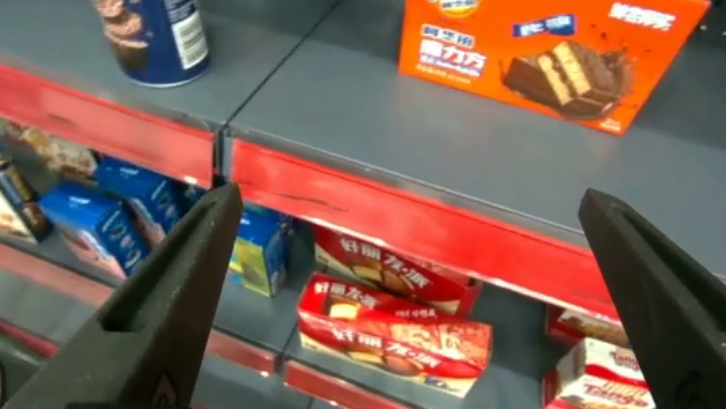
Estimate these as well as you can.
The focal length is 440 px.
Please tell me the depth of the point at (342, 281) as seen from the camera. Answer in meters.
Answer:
0.57 m, roughly.
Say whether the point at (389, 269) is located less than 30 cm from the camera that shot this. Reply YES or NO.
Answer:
NO.
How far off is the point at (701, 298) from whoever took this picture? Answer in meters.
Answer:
About 0.08 m.
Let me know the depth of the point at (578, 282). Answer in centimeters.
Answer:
The camera is 27 cm from the point at (578, 282).
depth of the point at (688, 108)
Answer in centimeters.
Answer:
I'd say 35 cm.
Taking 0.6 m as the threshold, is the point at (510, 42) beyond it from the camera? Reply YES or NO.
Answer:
NO.
